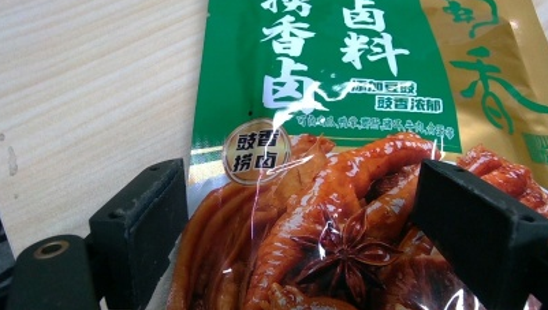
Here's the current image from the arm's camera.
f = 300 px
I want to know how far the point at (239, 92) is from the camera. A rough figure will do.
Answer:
It's 5 inches away.
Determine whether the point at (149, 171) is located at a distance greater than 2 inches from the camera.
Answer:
yes
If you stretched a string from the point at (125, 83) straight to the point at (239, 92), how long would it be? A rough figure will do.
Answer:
Around 2 inches, point to point.
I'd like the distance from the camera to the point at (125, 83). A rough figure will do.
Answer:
Roughly 5 inches.
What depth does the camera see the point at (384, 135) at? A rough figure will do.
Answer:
About 4 inches from the camera.
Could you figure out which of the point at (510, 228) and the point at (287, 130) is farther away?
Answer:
Looks like the point at (287, 130).
